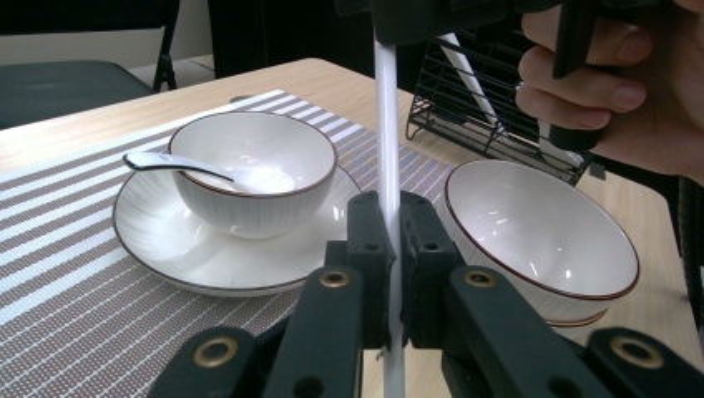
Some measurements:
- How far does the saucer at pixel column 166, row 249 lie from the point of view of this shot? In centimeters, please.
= 25.3
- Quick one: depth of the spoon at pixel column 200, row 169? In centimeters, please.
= 22.1
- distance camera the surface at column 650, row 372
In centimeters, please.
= 5.0
